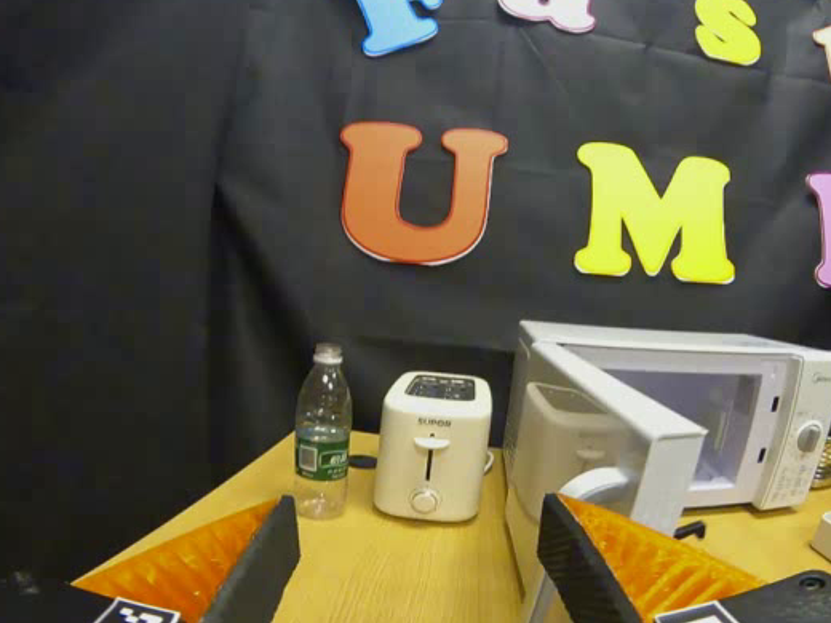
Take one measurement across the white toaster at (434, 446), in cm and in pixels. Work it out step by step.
Physical size ≈ 11.5 cm
Edge pixels: (378, 440), (488, 452)
Apparent size = √((488 − 378)² + (452 − 440)²) = 111 px
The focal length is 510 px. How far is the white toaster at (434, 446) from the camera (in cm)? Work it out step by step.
Depth = focal length × physical size ÷ apparent size = 510 × 11.5 ÷ 111 = 52.8 cm
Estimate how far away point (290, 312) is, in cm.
88.7
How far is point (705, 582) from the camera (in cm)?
8.4
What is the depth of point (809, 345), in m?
0.840
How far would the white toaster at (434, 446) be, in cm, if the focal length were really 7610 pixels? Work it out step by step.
Depth = focal length × physical size ÷ apparent size = 7610 × 11.5 ÷ 111 = 788.4 cm
